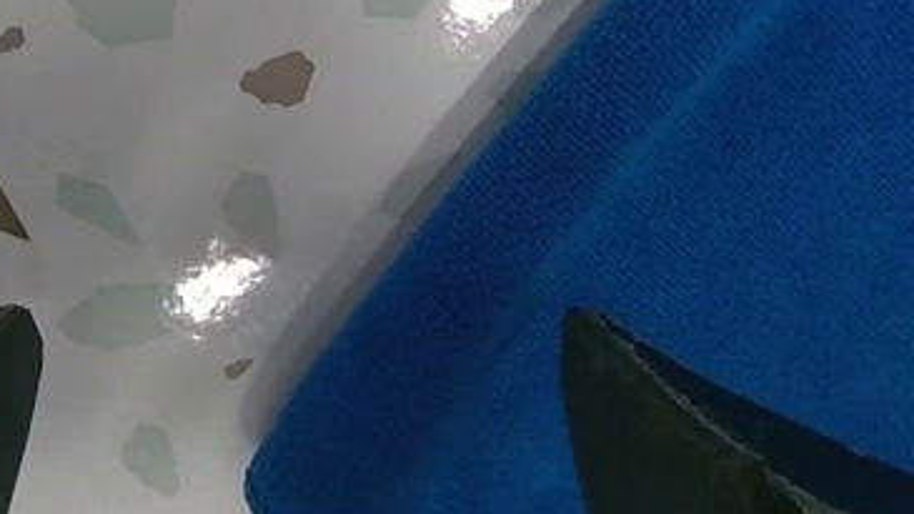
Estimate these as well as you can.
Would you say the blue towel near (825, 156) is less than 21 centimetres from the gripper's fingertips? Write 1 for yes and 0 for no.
1
